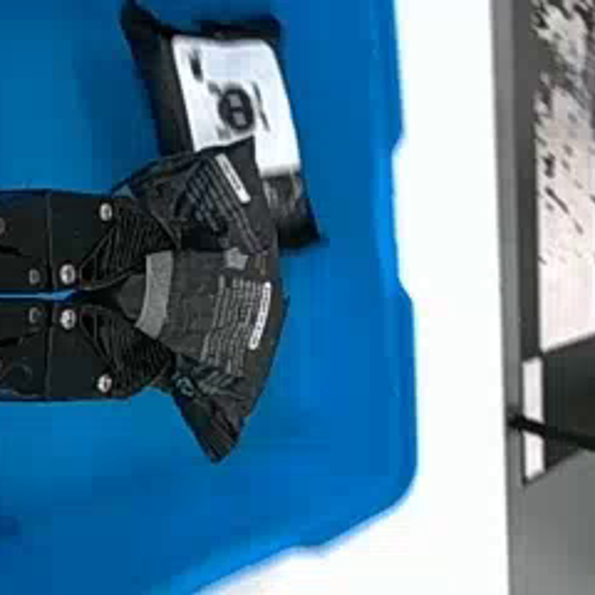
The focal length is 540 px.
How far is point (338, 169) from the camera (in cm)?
29.9
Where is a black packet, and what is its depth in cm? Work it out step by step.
Pixel: (209, 70)
Endpoints: (156, 135), (288, 110)
Size in the image = sqrt((288 - 156)^2 + (135 - 110)^2) = 134 px
Real size: about 6.7 cm
Depth = focal length * real size / size in the image = 540 * 6.7 / 134 = 27.0 cm
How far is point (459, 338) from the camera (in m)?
0.435
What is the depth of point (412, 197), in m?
0.395
